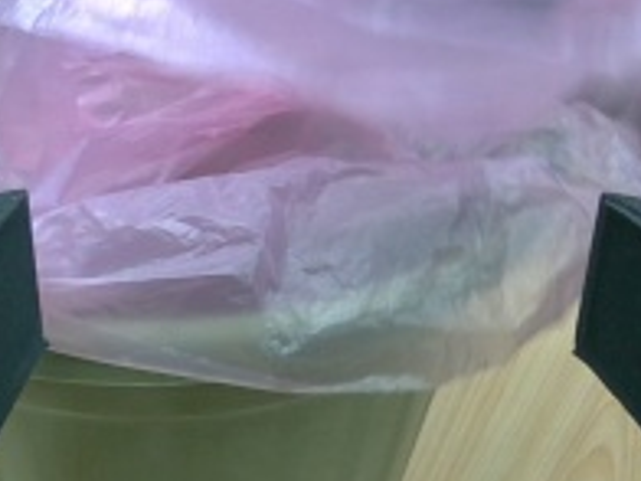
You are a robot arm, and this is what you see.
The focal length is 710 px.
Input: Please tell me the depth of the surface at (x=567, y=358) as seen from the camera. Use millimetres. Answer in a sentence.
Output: The surface at (x=567, y=358) has a depth from the camera of 435 millimetres.
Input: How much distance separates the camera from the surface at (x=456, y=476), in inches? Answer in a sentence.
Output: Seen from the camera, the surface at (x=456, y=476) lies at a depth of 14.1 inches.
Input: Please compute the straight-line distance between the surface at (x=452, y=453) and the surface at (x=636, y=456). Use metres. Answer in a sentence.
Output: As the crow flies, the surface at (x=452, y=453) to the surface at (x=636, y=456) is 0.093 metres.
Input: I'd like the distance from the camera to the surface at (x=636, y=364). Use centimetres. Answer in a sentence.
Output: The distance between the lens and the surface at (x=636, y=364) is 9.0 centimetres.
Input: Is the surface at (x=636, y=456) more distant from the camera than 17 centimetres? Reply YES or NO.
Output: YES.
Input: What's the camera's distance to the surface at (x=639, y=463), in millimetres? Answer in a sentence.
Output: The camera is separated from the surface at (x=639, y=463) by 374 millimetres.
